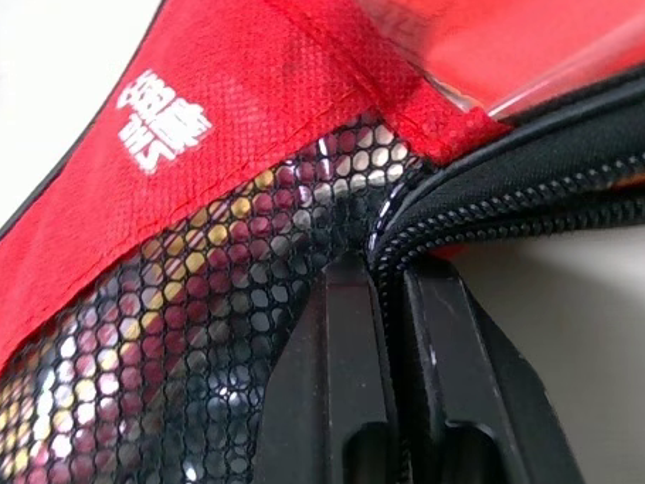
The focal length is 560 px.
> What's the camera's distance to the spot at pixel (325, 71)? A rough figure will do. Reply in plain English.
Its depth is about 9 cm.
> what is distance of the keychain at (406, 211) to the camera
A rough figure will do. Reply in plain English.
This photo doesn't show any keychain.
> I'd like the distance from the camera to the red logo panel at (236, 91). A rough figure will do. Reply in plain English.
Close to 10 cm.
